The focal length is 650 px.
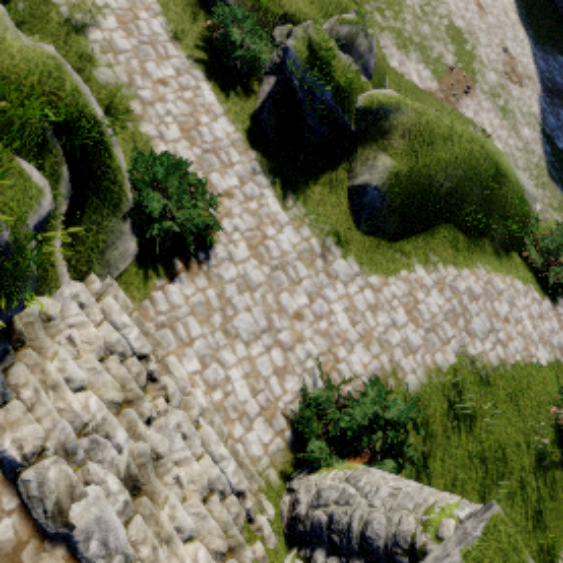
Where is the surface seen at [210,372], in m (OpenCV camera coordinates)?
(-1.09, 1.38, 11.55)

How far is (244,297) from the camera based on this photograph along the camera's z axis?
1260 centimetres

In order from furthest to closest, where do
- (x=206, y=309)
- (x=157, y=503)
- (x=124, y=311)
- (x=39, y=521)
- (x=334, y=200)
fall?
(x=334, y=200) → (x=206, y=309) → (x=124, y=311) → (x=157, y=503) → (x=39, y=521)

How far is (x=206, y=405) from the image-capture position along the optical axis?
11177 mm

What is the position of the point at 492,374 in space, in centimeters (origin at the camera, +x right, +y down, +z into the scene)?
(493, 207, 1532)

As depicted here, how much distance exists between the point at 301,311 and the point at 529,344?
6931 millimetres

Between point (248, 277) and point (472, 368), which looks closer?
point (248, 277)

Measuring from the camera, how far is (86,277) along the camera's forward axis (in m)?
10.5

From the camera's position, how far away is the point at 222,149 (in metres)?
13.6

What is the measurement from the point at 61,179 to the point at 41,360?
2530 mm

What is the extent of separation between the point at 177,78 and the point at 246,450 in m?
7.50

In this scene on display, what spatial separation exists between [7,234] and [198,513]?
14.9ft

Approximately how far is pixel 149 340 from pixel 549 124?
75.2 feet

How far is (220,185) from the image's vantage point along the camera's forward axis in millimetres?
13261

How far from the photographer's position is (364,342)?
13.7m

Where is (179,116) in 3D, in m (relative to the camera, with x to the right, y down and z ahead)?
(-2.07, -3.43, 13.38)

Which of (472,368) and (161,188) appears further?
(472,368)

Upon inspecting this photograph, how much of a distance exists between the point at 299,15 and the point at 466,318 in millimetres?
8787

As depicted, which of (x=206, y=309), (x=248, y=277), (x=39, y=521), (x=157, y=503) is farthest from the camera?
(x=248, y=277)

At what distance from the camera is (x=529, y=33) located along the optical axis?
98.3 feet

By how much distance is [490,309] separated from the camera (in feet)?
52.7

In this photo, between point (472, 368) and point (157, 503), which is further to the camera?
point (472, 368)

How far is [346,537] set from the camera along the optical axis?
33.3 ft
